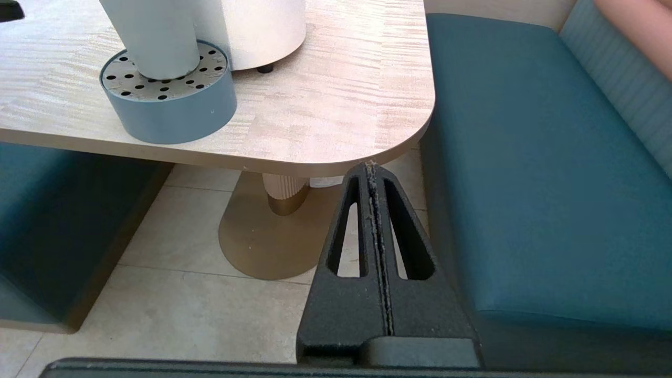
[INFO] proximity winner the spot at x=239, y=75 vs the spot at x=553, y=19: spot at x=239, y=75
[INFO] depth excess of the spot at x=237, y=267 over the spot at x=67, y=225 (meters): 0.217
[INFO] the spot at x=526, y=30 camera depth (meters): 1.155
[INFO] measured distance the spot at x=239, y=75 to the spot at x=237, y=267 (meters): 0.713
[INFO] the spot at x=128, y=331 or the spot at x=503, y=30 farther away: spot at x=503, y=30
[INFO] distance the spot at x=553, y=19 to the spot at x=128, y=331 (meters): 1.720
